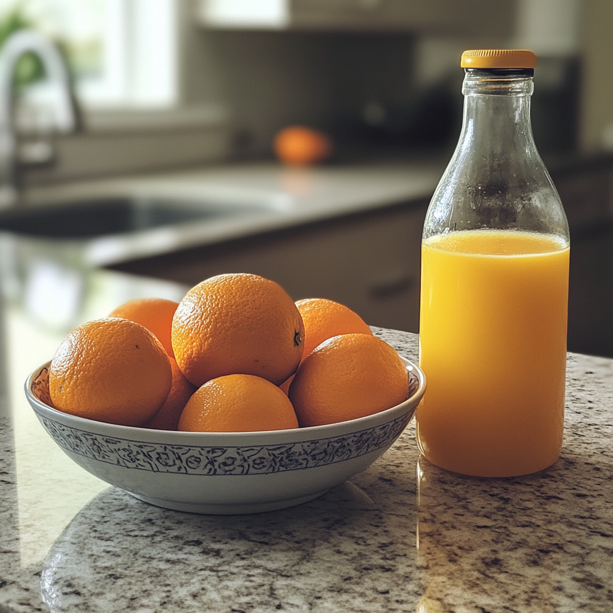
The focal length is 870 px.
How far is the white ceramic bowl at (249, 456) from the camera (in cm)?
54.6
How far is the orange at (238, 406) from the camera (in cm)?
55.3
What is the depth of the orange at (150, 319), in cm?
69.0
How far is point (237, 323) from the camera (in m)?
0.596
